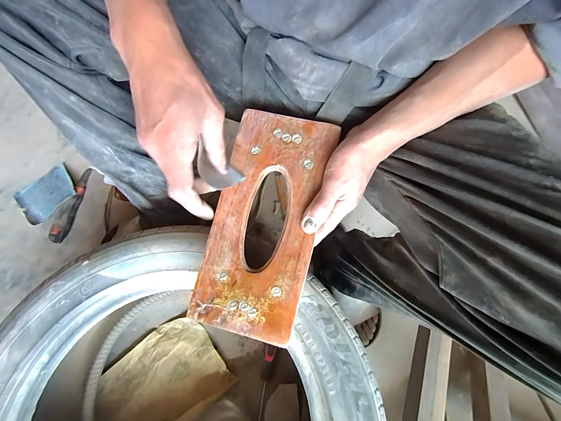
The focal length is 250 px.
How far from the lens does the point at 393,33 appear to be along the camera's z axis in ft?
0.737

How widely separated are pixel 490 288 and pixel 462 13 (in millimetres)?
217

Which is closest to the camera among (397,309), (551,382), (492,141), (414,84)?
(551,382)

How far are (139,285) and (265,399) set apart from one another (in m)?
0.347

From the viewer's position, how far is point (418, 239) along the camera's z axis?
26.2 cm

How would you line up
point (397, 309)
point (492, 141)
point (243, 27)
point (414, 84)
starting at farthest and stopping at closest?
point (397, 309) → point (243, 27) → point (414, 84) → point (492, 141)

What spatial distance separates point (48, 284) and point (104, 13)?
381 mm

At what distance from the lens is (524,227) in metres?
0.186

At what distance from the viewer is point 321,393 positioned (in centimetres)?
35.2

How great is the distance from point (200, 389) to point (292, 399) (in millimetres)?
188

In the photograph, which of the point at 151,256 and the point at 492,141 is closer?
the point at 492,141

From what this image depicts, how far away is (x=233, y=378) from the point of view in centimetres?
52.7

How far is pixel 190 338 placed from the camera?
21.35 inches

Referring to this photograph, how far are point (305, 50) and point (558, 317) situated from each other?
12.04 inches

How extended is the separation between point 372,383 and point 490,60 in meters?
0.407

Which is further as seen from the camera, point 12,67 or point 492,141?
point 12,67

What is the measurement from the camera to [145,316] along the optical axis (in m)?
0.554

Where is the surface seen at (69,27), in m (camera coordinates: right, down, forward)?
(-0.247, -0.214, 0.293)

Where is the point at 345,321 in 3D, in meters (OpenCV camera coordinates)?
(0.097, 0.167, 0.376)

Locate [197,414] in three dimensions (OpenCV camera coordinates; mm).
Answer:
(-162, 398, 488)

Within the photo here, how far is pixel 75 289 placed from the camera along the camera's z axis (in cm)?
37.1

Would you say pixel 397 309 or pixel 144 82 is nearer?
pixel 144 82

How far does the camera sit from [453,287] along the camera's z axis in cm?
21.6
